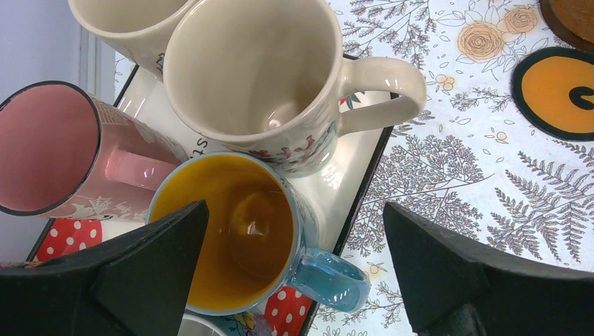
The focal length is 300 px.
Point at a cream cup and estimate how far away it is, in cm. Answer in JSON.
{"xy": [253, 70], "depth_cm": 21.7}
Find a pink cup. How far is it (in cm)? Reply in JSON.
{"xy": [49, 147], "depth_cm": 21.2}
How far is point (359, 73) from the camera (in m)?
0.151
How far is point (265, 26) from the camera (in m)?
0.183
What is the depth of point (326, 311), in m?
0.248
